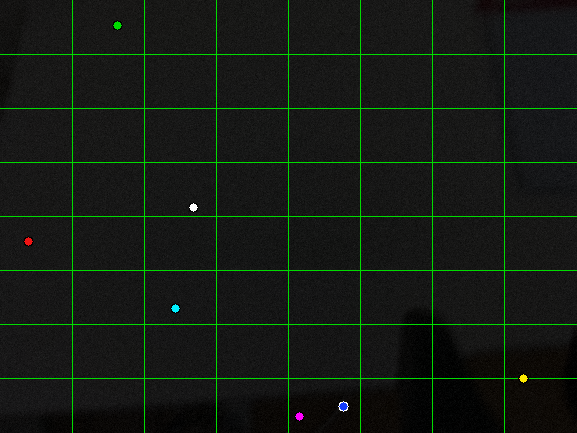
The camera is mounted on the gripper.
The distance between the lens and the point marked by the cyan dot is 49.0 centimetres.
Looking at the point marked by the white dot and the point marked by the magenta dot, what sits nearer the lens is the point marked by the white dot.
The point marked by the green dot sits 63.3 centimetres from the camera.
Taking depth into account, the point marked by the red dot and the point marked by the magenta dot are 87.0 centimetres apart.
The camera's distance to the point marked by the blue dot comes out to 124.9 centimetres.
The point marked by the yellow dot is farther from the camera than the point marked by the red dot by 75.1 centimetres.
